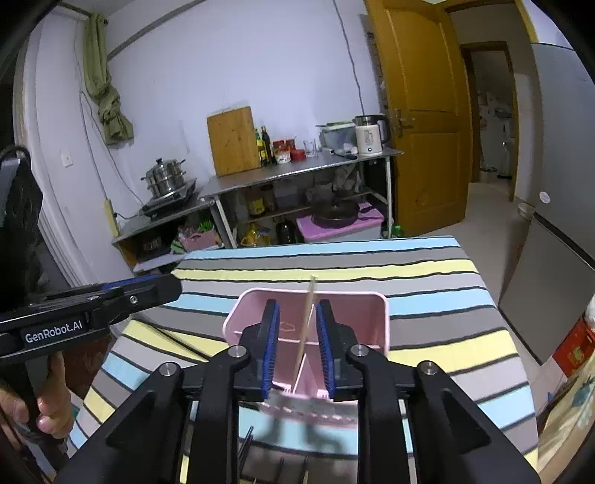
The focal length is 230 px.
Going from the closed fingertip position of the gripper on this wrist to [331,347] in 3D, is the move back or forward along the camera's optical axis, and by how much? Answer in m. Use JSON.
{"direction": "back", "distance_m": 0.045}

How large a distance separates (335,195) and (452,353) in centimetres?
139.5

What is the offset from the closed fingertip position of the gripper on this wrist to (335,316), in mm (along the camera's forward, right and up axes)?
(93, 39, -31)

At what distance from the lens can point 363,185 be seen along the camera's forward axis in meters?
1.626

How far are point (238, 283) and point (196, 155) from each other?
1318mm

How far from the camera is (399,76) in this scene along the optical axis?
102.6 cm

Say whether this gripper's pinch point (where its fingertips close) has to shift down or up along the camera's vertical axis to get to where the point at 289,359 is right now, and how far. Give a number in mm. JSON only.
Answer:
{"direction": "down", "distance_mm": 71}

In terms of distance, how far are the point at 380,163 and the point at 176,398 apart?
162.6 cm

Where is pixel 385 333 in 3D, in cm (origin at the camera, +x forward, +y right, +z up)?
(16.5, 7.2, -6.6)

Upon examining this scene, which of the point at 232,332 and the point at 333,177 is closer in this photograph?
the point at 232,332

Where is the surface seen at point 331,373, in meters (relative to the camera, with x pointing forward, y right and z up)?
(0.073, 0.013, -0.045)

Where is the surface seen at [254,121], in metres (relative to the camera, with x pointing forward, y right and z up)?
(1.366, -0.284, 0.869)

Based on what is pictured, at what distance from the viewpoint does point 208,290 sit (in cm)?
47.0

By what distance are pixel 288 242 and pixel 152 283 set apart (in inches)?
62.29

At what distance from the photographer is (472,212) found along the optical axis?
1791mm

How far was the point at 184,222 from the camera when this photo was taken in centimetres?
128.3

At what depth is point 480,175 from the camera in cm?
234.4

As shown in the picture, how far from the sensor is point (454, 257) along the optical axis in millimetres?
411

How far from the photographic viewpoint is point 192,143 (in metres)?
1.356

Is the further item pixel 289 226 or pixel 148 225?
pixel 289 226

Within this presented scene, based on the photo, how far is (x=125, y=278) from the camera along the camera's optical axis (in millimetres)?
1161

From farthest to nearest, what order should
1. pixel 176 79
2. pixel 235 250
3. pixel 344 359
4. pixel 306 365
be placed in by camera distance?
1. pixel 176 79
2. pixel 235 250
3. pixel 306 365
4. pixel 344 359

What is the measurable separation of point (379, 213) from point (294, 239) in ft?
2.149

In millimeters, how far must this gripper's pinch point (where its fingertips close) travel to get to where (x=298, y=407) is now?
129

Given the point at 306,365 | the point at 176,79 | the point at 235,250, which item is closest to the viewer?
the point at 306,365

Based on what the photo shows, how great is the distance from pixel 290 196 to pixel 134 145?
1.244 metres

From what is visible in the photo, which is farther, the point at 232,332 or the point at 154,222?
the point at 154,222
